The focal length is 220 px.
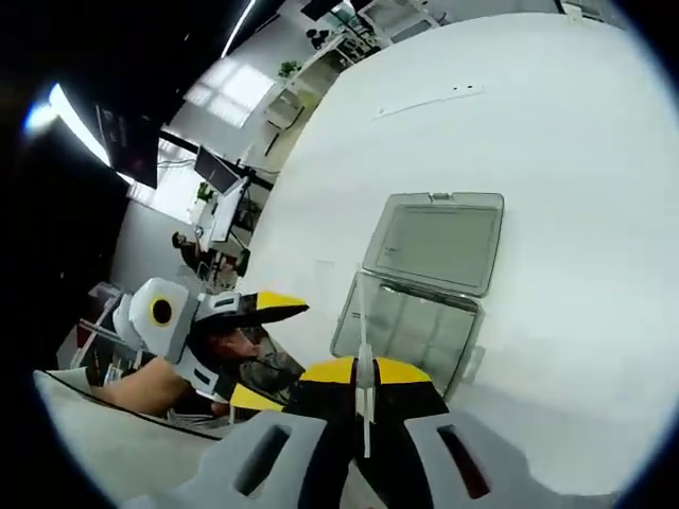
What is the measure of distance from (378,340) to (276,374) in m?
0.684

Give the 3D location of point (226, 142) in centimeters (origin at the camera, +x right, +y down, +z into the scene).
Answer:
(-256.7, -226.8, 342.6)

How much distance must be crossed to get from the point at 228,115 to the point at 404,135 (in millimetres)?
4667

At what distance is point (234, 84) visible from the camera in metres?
2.991

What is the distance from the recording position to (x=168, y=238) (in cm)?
299.8

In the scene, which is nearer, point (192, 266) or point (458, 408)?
point (458, 408)

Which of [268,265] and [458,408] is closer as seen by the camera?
[458,408]

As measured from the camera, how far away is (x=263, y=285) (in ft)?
1.884

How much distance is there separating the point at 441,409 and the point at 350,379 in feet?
0.126

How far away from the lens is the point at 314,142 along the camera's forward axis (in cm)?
68.7

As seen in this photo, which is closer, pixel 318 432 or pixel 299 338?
pixel 318 432

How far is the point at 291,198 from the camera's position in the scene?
635 mm

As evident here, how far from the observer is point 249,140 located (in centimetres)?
370.5

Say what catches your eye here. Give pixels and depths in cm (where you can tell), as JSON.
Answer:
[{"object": "thin clear divider", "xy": [364, 339]}, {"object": "lid", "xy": [440, 242], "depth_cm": 25.1}]

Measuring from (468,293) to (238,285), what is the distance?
2.501 ft

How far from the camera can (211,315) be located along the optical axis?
19.0cm

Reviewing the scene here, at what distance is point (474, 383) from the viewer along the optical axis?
18.6 centimetres

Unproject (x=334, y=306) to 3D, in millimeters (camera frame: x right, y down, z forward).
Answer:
(-37, 82, 364)
